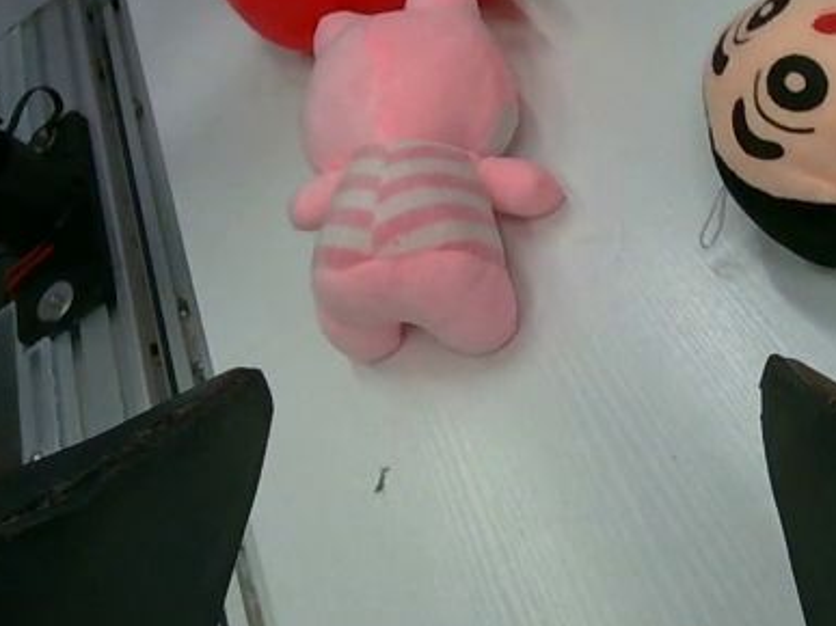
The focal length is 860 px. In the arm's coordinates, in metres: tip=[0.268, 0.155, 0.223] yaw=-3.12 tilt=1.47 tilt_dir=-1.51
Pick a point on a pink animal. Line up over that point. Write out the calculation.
Pink animal: at (411, 109)
Where the gripper would land: (729, 612)
Offset right in the image: about -0.106 m
Offset up in the image: about 0.218 m
Image right, in the arm's axes = (cos(yaw), sin(yaw)) = (cos(-3.12), sin(-3.12)) = (-1.000, -0.022)
Image up, in the arm's axes = (-sin(yaw), cos(yaw)) = (0.022, -1.000)
Move = offset right * image right + offset up * image up = -0.106 * (-1.000, -0.022) + 0.218 * (0.022, -1.000) = (0.111, -0.216) m
New position = tip + move = (0.268, 0.155) + (0.111, -0.216) = (0.379, -0.061) m
Length of the move = sqrt(0.111^2 + (-0.216)^2) = 0.243 m
Already lined up (within 0.02 m)? 0.243 >= 0.02, so no
